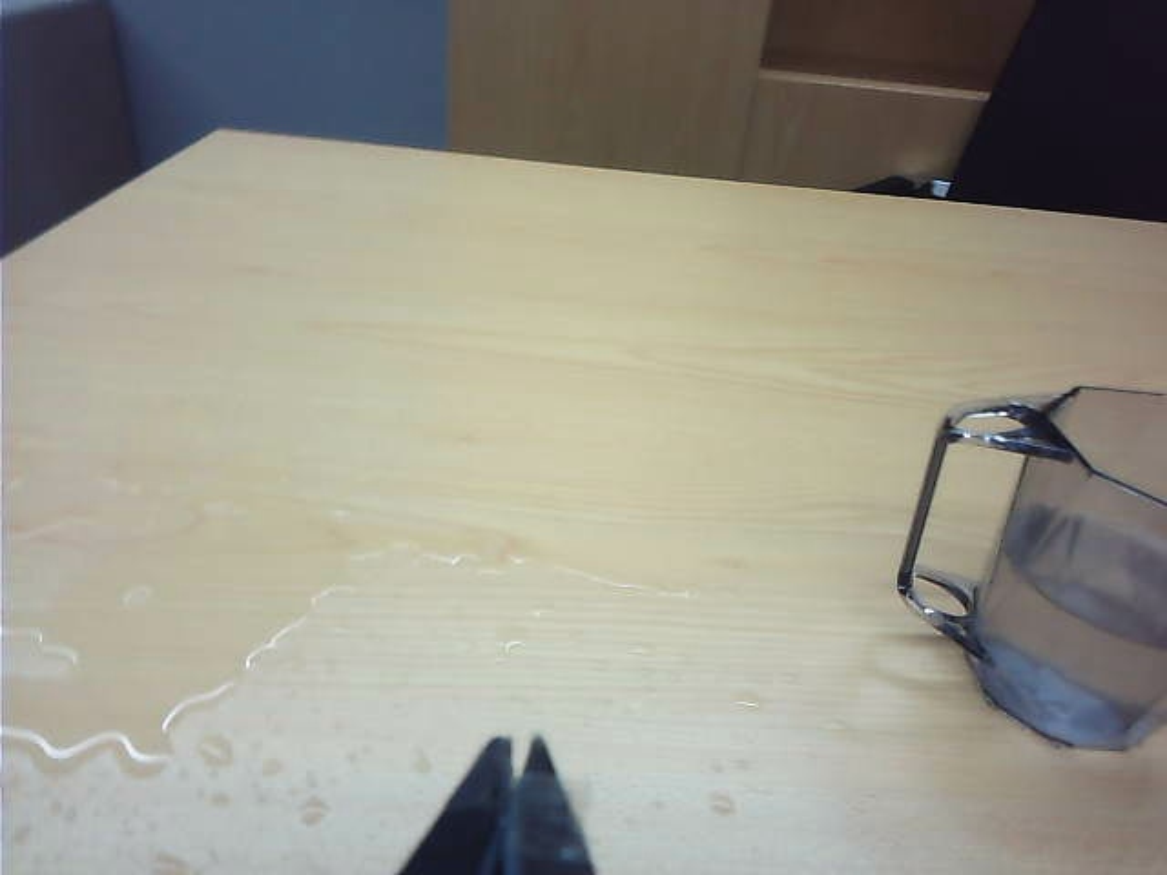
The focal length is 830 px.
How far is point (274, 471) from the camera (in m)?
0.373
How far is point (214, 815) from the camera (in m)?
0.235
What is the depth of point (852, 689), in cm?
29.5
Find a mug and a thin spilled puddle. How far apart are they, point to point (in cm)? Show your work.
Mug: pixel (1056, 567), depth ≈ 25.5 cm
Thin spilled puddle: pixel (221, 658), depth ≈ 28.2 cm
Gap across the image ≈ 27.0 cm
Depth gap = 28.2 − 25.5 = 2.7 cm
Straight-line distance = √(gap across the image² + depth gap²) = √(27.0² + 2.7²) = 27.1 cm
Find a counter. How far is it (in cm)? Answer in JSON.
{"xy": [549, 329], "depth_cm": 52.4}
